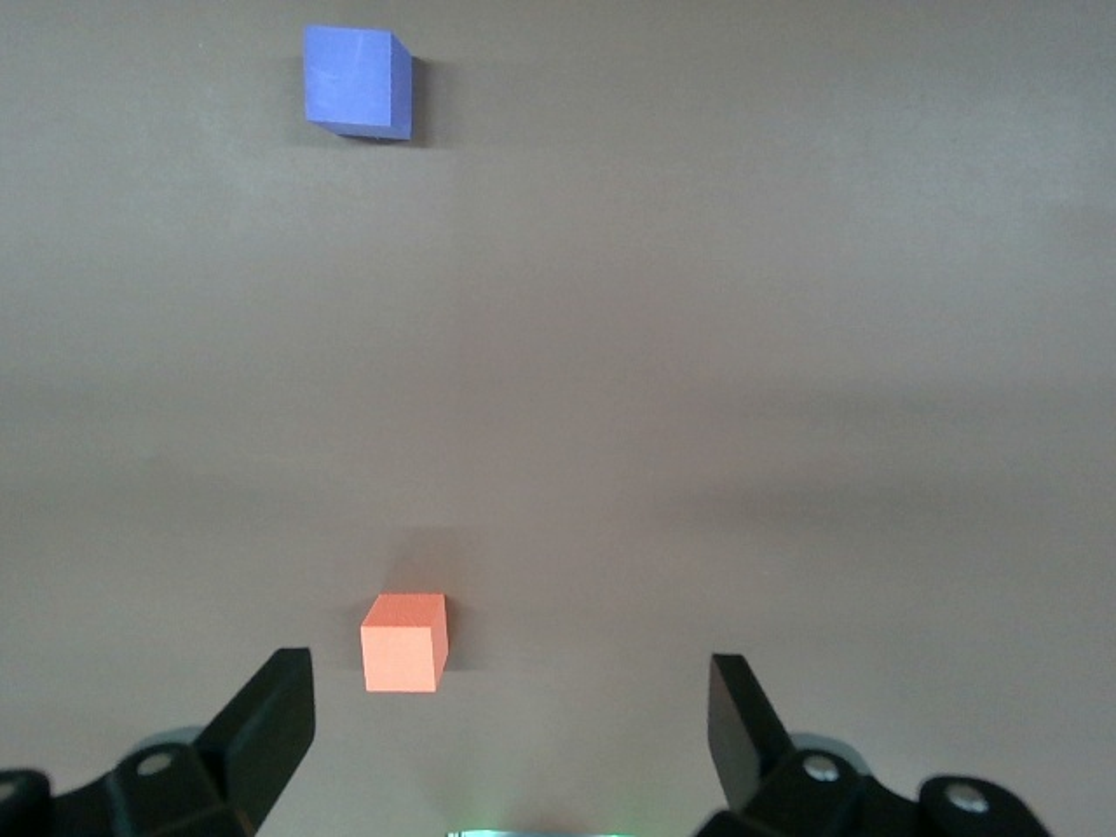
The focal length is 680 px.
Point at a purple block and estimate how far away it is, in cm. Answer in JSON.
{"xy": [360, 79], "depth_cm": 45.4}
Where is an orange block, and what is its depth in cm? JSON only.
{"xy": [405, 644], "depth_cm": 56.6}
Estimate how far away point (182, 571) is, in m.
0.612
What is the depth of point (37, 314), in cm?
55.3
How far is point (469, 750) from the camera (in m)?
0.659
